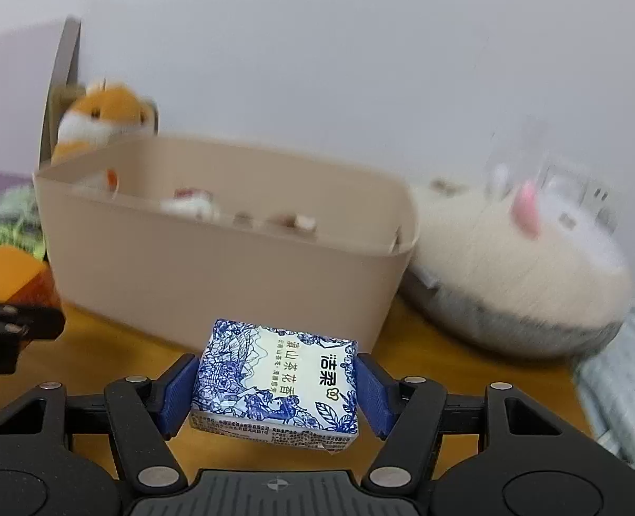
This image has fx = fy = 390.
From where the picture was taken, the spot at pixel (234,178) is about 42 centimetres away.
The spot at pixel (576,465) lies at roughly 5 centimetres from the camera.
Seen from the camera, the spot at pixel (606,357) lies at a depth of 36 centimetres.
